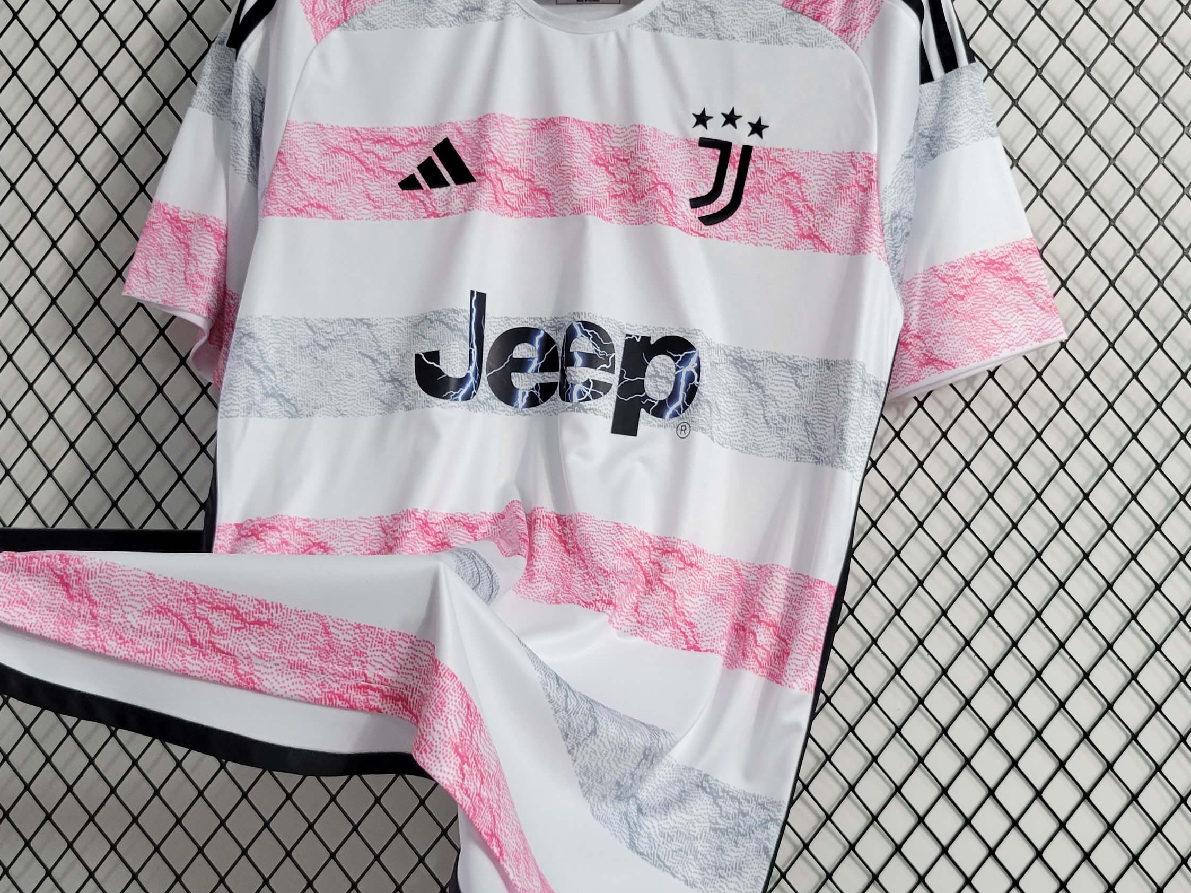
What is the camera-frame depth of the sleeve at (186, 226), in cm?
109.0
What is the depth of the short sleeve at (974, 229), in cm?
105.0
